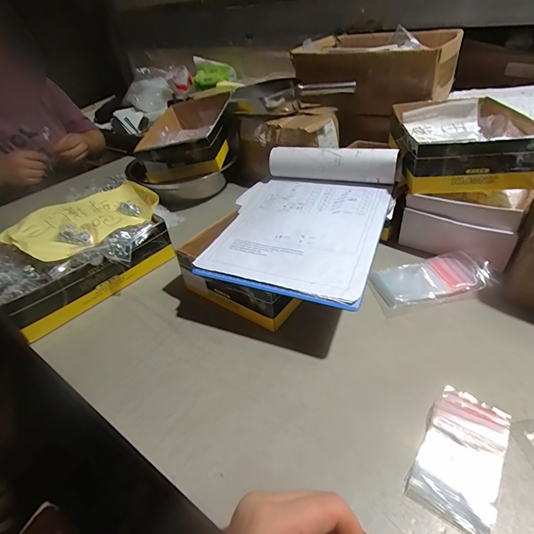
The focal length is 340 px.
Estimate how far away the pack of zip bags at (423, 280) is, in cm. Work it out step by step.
Endpoints: (375, 295), (490, 267)
Physical size ≈ 16.5 cm
Size in pixels = √((490 - 375)² + (295 - 267)²) = 118 px
Depth = focal length · physical size / size in pixels = 340 · 16.5 / 118 = 47.5 cm
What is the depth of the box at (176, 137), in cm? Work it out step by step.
Endpoints: (135, 147), (228, 147)
Physical size ≈ 21.2 cm
Size in pixels = 228 - 135 = 93 px
Depth = focal length · physical size / size in pixels = 340 · 21.2 / 93 = 77.5 cm
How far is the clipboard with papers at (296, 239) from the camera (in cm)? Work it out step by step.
Endpoints: (193, 261), (361, 301)
Physical size ≈ 24.5 cm
Size in pixels = √((361 - 193)² + (301 - 261)²) = 173 px
Depth = focal length · physical size / size in pixels = 340 · 24.5 / 173 = 48.2 cm
